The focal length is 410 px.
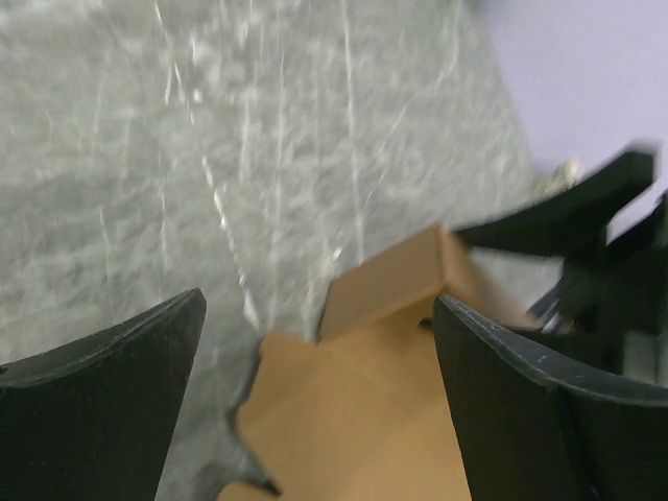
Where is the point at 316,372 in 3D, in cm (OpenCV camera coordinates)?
(-1.0, 7.5, 25.9)

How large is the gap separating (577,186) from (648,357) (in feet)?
0.299

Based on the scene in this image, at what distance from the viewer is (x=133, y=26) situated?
0.788 ft

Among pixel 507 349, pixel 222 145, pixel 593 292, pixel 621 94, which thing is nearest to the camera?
pixel 507 349

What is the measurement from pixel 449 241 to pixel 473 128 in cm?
35.8

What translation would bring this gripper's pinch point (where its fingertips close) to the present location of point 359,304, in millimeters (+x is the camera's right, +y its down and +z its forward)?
(23, 14, 105)

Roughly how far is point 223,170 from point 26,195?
4.17 inches

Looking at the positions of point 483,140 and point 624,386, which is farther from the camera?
point 483,140

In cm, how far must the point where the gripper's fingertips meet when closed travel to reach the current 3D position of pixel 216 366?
10.2

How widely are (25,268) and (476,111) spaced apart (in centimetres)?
54.9

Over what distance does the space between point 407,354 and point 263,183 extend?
0.523 ft

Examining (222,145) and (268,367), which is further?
(222,145)

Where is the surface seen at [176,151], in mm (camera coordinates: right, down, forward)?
(-91, -59, 239)

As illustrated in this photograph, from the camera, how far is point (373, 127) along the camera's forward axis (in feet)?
1.251

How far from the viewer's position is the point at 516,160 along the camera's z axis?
0.620m

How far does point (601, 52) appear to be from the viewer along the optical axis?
2.006 feet

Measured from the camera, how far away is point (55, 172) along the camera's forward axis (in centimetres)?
19.3

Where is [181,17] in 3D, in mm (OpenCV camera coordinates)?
(-99, -155, 265)

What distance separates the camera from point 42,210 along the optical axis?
18.5cm

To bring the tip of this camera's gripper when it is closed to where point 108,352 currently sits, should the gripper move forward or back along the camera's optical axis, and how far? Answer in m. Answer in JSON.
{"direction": "back", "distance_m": 0.061}

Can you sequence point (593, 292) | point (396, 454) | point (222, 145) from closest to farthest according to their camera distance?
point (593, 292) → point (222, 145) → point (396, 454)

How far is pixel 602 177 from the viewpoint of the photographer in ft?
0.623

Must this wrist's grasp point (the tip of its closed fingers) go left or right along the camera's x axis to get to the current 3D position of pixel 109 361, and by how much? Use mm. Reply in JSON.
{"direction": "left", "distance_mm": 42}

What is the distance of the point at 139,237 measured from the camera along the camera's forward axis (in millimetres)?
212

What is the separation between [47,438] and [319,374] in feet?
0.661

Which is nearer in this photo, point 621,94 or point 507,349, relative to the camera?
point 507,349

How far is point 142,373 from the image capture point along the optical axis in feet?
0.337
